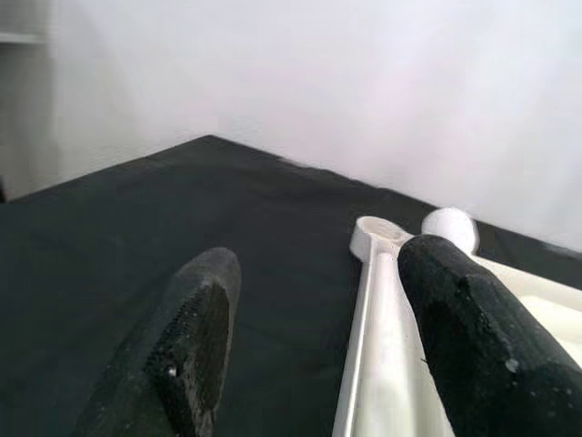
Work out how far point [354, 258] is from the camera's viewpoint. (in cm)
42.4cm
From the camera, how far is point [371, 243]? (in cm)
38.4cm
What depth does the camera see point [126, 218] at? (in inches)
15.2in
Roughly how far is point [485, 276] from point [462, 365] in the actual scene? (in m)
0.018m
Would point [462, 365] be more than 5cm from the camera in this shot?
yes
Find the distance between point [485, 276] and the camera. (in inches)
2.9in
